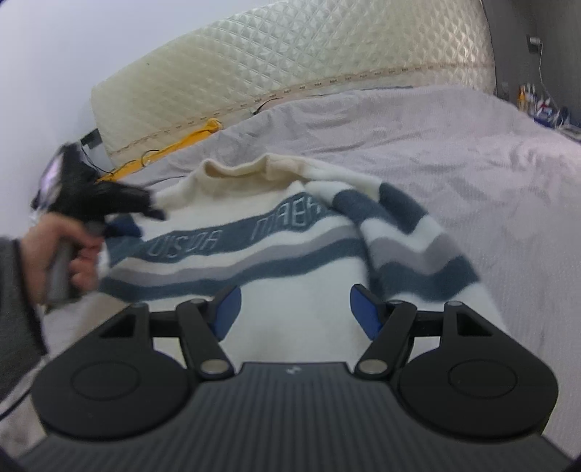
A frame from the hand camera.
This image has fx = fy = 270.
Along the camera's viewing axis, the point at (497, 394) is 3.7 cm out.
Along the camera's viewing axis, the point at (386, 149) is 58.7 cm out.
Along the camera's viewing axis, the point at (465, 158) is 45.4 cm out.
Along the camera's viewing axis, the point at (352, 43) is 82.9 cm out.
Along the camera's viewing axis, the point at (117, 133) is 100.5 cm out.
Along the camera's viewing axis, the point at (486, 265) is 24.8 cm out.
